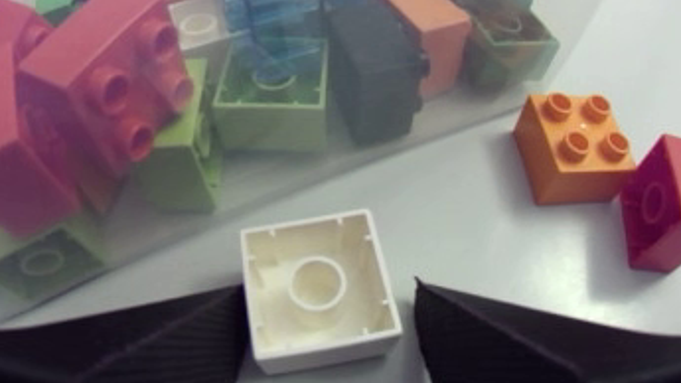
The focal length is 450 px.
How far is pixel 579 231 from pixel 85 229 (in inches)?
5.54

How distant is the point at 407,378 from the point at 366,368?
0.036ft

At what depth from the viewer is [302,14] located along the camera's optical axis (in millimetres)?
74

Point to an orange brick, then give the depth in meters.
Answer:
(575,145), 0.123 meters

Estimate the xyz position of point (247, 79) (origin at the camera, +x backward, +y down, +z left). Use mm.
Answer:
(-81, -21, 17)

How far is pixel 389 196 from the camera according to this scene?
13.5 centimetres

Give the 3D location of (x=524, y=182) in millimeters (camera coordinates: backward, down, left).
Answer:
(-138, -3, -60)

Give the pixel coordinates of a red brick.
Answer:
[674, 200]

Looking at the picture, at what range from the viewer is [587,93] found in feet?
0.53

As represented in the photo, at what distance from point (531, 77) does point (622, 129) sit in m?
0.05

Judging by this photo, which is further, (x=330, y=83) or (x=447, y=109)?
(x=447, y=109)

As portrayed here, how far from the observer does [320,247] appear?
0.331 feet

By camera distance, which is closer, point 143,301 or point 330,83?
point 330,83

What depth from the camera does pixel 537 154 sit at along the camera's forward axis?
0.13 metres

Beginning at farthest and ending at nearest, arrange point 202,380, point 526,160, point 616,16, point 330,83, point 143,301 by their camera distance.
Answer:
point 616,16
point 526,160
point 143,301
point 330,83
point 202,380

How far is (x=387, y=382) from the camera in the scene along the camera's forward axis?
0.10 m

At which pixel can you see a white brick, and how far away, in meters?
[320, 289], 0.097 meters

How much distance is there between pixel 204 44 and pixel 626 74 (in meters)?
0.19

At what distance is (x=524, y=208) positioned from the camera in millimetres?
133

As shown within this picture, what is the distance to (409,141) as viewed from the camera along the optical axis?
13.7 centimetres
